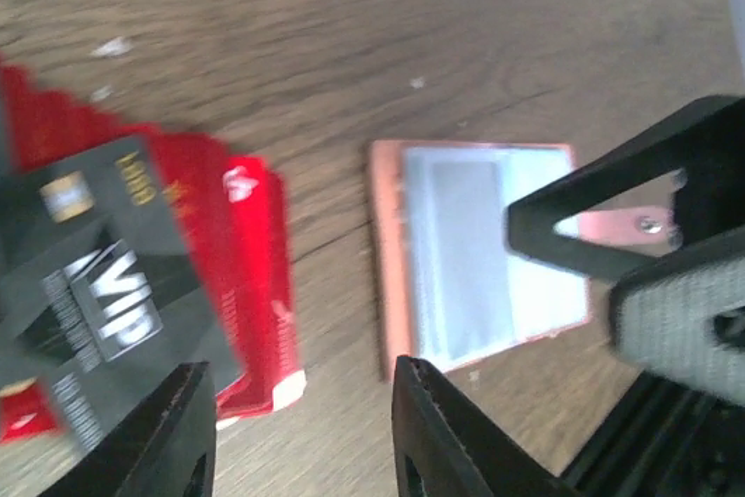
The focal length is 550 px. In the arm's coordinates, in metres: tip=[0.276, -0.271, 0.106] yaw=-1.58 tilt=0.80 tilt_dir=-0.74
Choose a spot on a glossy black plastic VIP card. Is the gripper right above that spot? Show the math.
Glossy black plastic VIP card: at (104, 306)
Spot straight below the gripper: (145, 341)
Gap right in the image ≈ -0.012 m
Gap up in the image ≈ 0.011 m
Image right, in the arm's axes = (cos(yaw), sin(yaw)) = (cos(-1.58), sin(-1.58)) = (-0.009, -1.000)
Image up, in the arm's axes = (-sin(yaw), cos(yaw)) = (1.000, -0.009)
Move = gap right * image right + gap up * image up = -0.012 * (-0.009, -1.000) + 0.011 * (1.000, -0.009) = (0.011, 0.012) m
New position = tip + move = (0.276, -0.271) + (0.011, 0.012) = (0.287, -0.259) m
Distance to move = sqrt(0.011^2 + 0.012^2) = 0.016 m
Lined up (within 0.02 m)? 0.016 < 0.02, so yes
